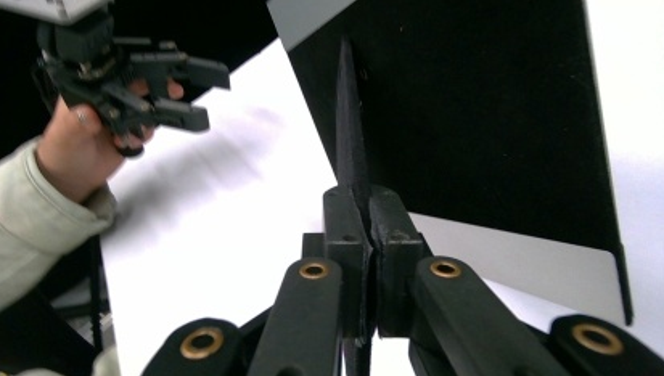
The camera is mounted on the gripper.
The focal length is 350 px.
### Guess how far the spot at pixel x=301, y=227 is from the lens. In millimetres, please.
277 mm

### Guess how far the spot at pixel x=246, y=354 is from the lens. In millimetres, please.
58 mm

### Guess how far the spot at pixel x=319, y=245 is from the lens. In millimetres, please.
87 mm

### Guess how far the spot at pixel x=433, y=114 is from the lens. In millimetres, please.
128 mm

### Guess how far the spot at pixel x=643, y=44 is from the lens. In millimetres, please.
263 mm

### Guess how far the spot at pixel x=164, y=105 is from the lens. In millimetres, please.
280 mm

